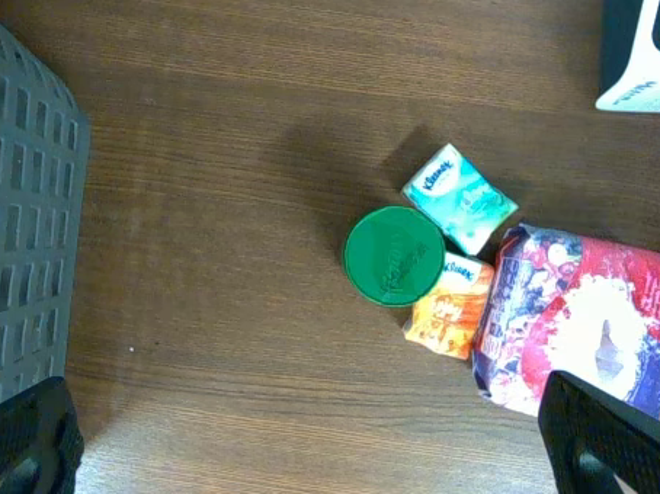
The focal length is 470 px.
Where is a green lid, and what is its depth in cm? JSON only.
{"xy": [394, 246], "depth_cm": 31.0}
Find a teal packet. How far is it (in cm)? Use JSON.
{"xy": [449, 191], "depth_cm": 36.0}
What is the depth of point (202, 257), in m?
0.396
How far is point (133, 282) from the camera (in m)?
0.398
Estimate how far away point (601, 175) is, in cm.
38.7
